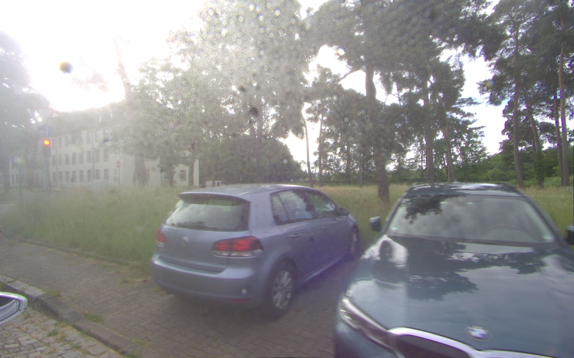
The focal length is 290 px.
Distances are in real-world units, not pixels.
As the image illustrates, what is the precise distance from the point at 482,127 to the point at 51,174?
276 ft

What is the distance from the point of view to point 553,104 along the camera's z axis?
40633 millimetres

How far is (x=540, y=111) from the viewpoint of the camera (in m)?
41.7

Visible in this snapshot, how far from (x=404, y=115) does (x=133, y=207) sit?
736 cm

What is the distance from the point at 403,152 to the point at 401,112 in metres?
2.49

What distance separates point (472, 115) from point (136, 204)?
52.5 m

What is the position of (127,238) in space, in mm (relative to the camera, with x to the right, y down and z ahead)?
(-2999, 978, 5498)

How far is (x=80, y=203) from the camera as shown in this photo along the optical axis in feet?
24.0

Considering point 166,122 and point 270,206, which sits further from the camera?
point 166,122

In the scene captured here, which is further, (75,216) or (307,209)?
(75,216)

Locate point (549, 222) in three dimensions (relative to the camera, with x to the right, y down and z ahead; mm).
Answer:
(2339, 328, 2620)

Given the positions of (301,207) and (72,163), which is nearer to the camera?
(301,207)

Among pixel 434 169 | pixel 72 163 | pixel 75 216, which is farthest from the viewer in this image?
pixel 72 163

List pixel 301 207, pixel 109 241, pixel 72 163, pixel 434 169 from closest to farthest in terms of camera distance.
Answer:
1. pixel 301 207
2. pixel 109 241
3. pixel 434 169
4. pixel 72 163

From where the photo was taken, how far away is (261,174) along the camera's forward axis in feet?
73.7

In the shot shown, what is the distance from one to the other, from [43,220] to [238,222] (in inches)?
322

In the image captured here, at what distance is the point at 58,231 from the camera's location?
6911 mm

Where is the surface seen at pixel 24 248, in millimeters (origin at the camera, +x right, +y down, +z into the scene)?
(-5863, 1389, 6557)

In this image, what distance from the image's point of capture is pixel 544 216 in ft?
8.93

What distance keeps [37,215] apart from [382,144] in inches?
395

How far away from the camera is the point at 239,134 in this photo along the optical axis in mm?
24875

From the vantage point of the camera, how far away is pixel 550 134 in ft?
136

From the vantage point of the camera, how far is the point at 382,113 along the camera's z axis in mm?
7815
